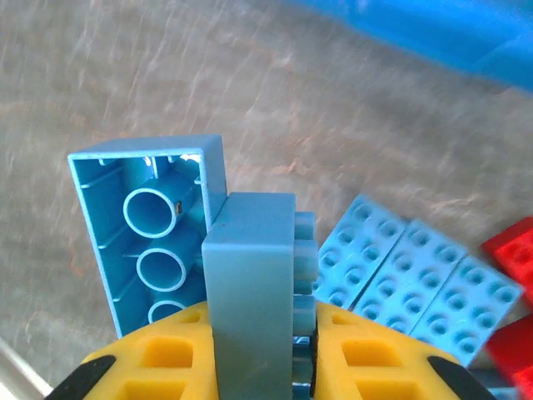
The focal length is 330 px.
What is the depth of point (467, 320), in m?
0.17
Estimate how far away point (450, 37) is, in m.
0.15
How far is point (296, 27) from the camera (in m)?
0.21
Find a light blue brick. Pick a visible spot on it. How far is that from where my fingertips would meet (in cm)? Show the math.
Where the fingertips would meet: pixel (271, 319), depth ≈ 9.3 cm
Light blue brick: pixel (425, 257), depth ≈ 17.4 cm
Ahead = object depth − fingertip depth = 17.4 − 9.3 = 8.1 cm
Right of the fingertips ≈ 8.3 cm
Down from the fingertips ≈ -0.3 cm
Straight-line distance = √(ahead² + right² + down²) = √(8.1² + 8.3² + (-0.3)²) = 11.6 cm
